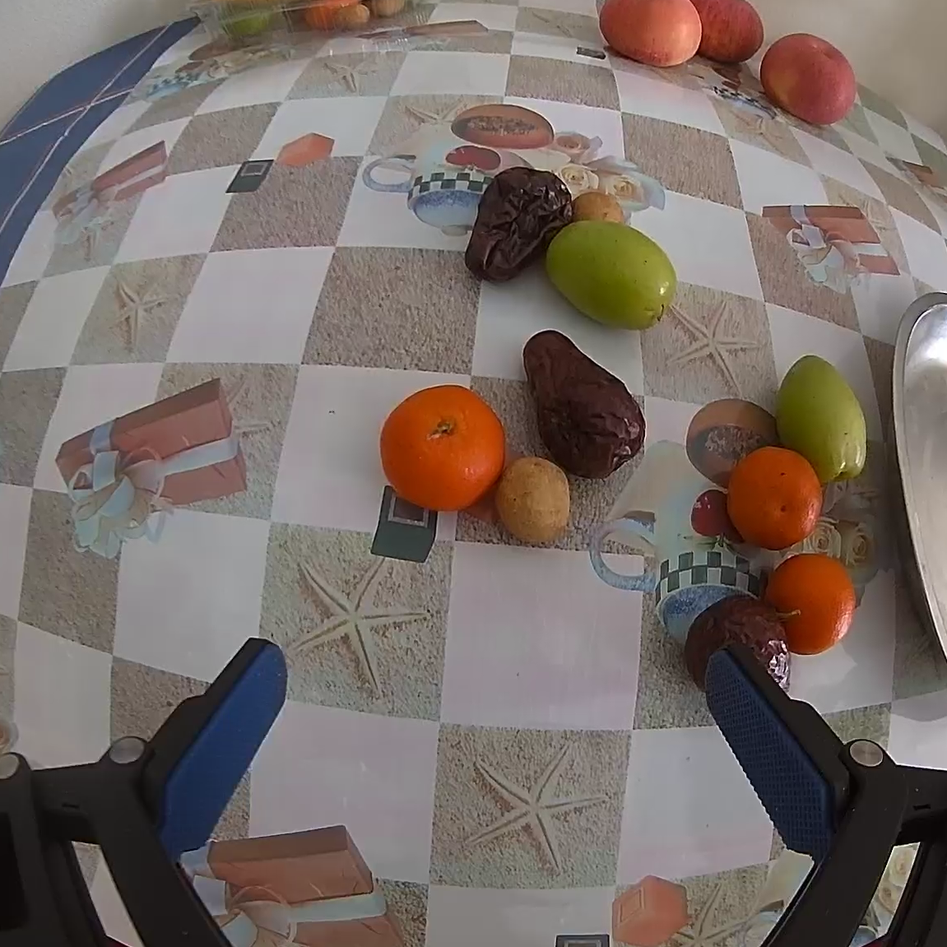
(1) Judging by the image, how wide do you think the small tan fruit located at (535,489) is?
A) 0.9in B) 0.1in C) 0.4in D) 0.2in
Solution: A
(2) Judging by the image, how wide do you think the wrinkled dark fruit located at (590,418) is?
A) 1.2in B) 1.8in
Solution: A
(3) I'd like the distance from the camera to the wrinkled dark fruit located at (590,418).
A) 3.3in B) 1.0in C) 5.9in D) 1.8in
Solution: C
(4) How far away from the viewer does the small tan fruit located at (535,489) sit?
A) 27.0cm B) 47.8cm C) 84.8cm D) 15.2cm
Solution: D
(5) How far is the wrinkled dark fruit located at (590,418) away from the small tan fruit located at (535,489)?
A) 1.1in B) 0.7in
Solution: A
